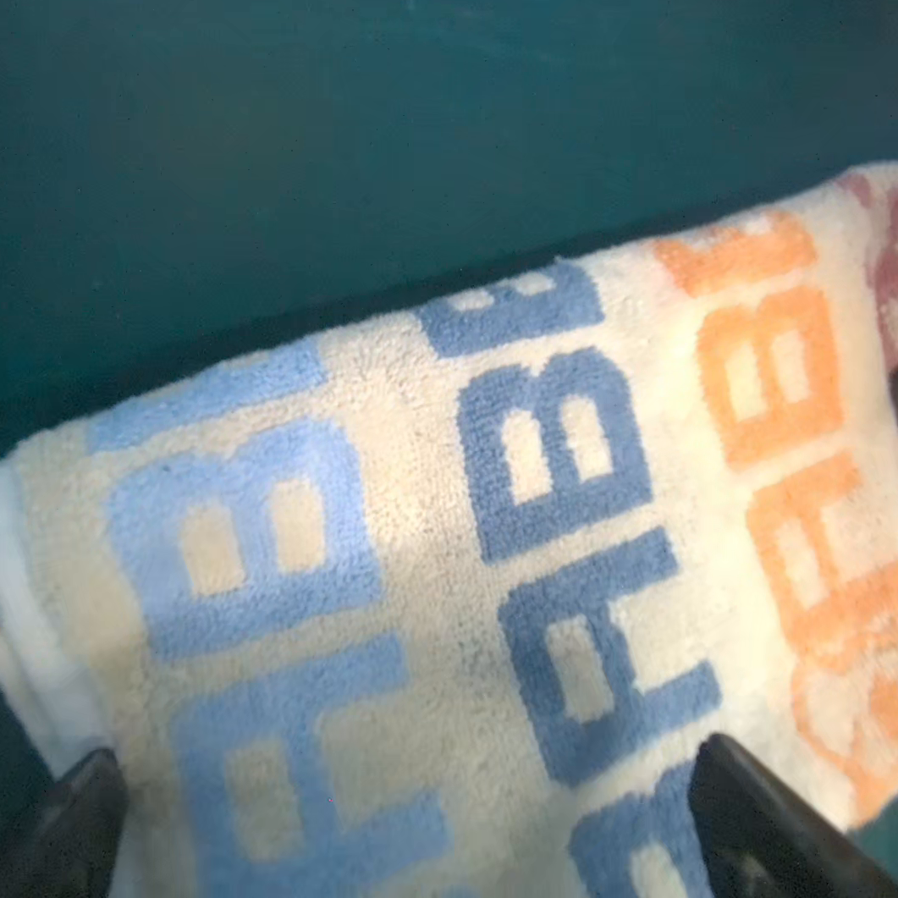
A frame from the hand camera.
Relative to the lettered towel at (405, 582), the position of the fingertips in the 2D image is lower.
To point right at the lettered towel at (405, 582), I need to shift 1 millimeter right and 20 millimeters up.
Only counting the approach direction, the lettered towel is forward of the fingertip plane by 19 millimeters.
